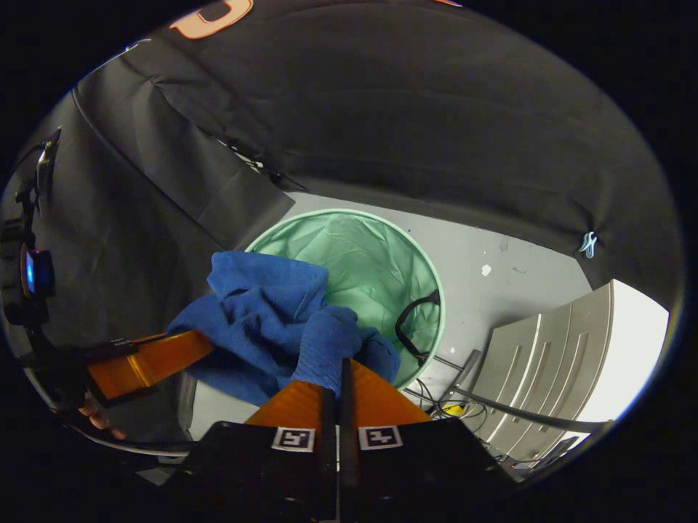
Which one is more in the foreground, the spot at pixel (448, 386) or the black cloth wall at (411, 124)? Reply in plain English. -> From the camera's viewpoint, the closer of the spot at pixel (448, 386) and the black cloth wall at (411, 124) is the black cloth wall at (411, 124).
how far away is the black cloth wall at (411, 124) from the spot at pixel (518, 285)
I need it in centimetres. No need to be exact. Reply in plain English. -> The segment joining the spot at pixel (518, 285) and the black cloth wall at (411, 124) has a length of 88 cm.
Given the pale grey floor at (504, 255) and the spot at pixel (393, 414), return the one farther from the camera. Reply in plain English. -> Of the pair the pale grey floor at (504, 255) and the spot at pixel (393, 414), the one farther out is the pale grey floor at (504, 255).
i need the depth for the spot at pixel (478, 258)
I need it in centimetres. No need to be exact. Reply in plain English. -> Relative to the camera, the spot at pixel (478, 258) sits at a depth of 96 cm.
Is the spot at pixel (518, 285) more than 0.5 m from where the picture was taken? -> yep
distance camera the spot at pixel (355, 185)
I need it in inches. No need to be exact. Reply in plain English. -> From the viewpoint of this photo, the spot at pixel (355, 185) is 38 in away.
